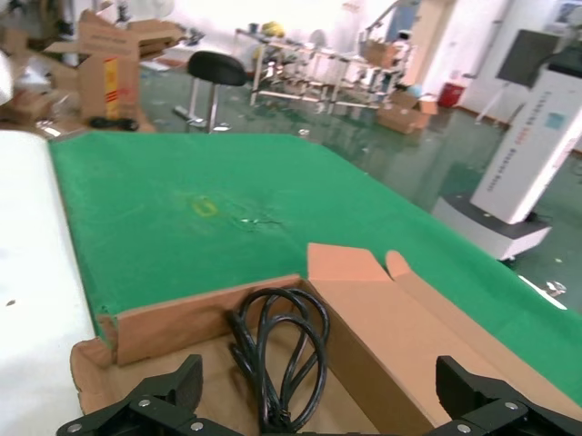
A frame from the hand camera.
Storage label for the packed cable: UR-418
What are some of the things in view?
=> In view are an open cardboard box, a coiled black cable, a green table surface, a stool, more cardboard boxes and two black gripper fingers.
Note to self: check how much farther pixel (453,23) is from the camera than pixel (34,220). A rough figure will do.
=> Approx. 204 inches.
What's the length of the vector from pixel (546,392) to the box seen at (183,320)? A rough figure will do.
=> Approx. 15 inches.
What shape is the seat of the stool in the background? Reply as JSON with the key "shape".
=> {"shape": "round"}
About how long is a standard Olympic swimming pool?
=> A standard Olympic swimming pool is 50 metres long.
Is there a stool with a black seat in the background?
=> Yes, a stool with a black seat stands in the background.
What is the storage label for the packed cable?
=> The storage label for the packed cable is UR-418.
